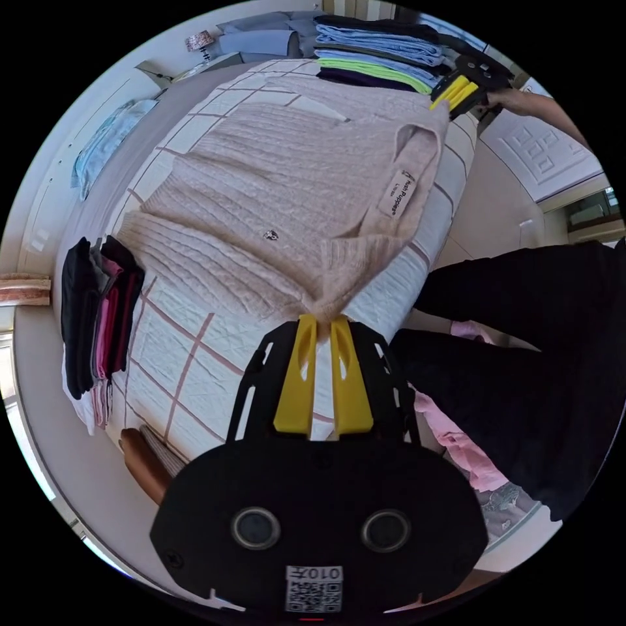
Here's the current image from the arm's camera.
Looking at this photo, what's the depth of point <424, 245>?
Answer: 29.5cm
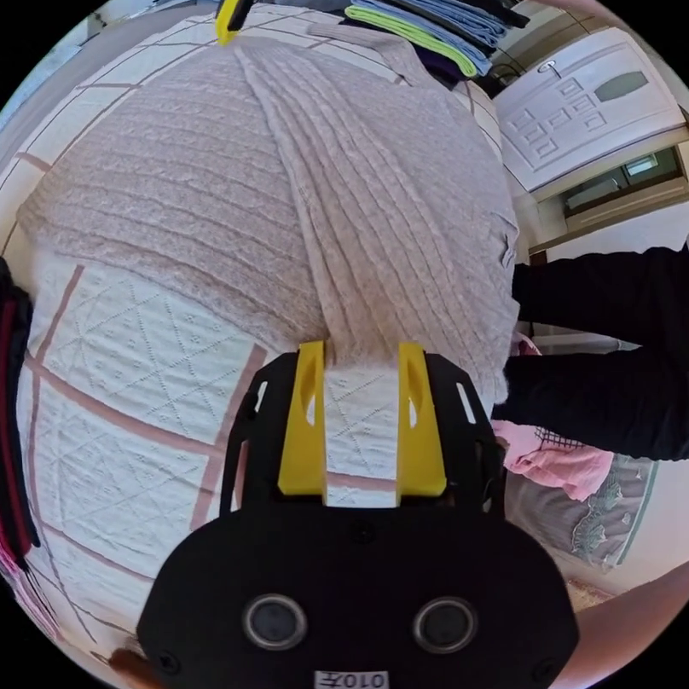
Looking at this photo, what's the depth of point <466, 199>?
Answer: 27.8cm
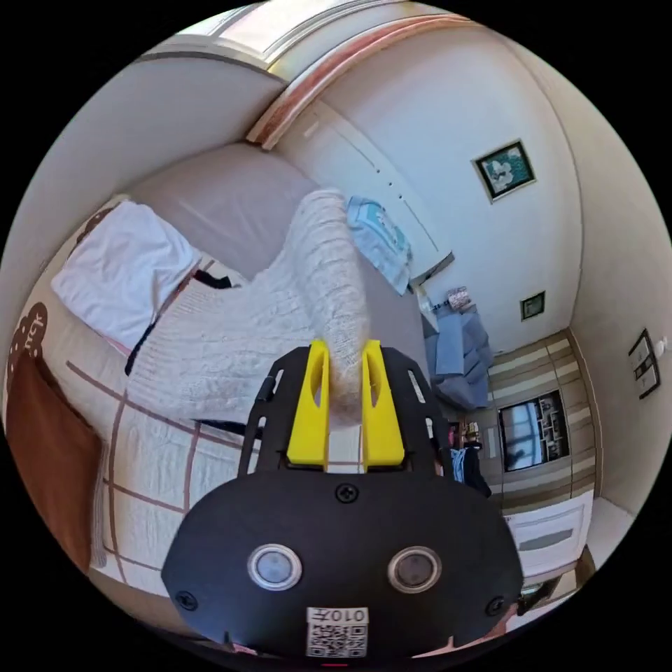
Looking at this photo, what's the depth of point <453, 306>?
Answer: 233.2cm
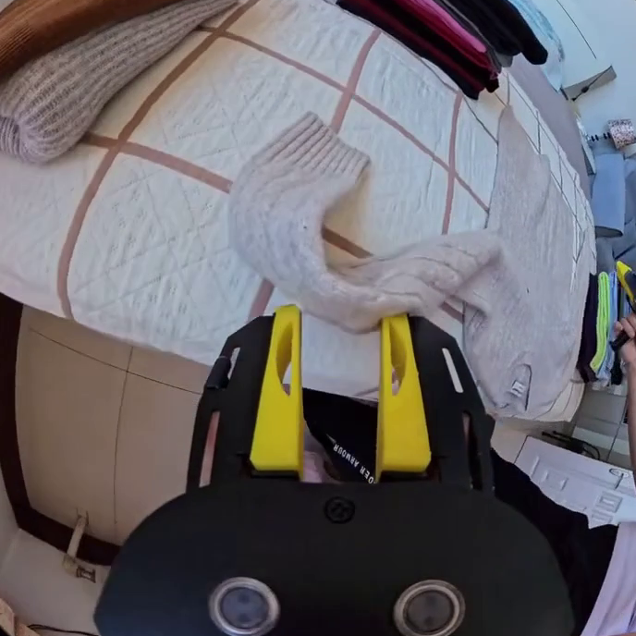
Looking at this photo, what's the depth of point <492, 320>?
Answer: 36.6cm
